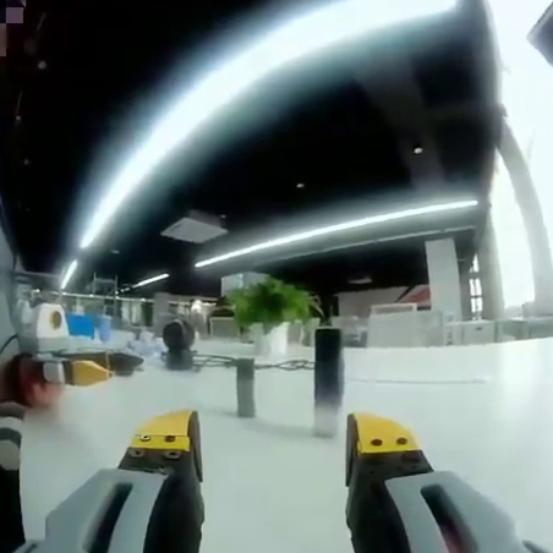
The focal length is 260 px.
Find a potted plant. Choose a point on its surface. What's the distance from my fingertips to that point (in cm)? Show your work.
Where the fingertips would meet: pixel (304, 399), depth: about 12.8 cm
Potted plant: pixel (272, 302), depth: about 98.7 cm
Forward = object depth - fingertip depth = 98.7 - 12.8 = 85.9 cm
Right of the fingertips: about -5.1 cm
Down from the fingertips: about -1.9 cm
Straight-line distance = sqrt(forward^2 + right^2 + down^2) = sqrt(85.9^2 + (-5.1)^2 + (-1.9)^2) = 86.1 cm
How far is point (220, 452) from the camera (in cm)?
22.0
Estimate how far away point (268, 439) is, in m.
0.25
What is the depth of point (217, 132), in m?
2.20
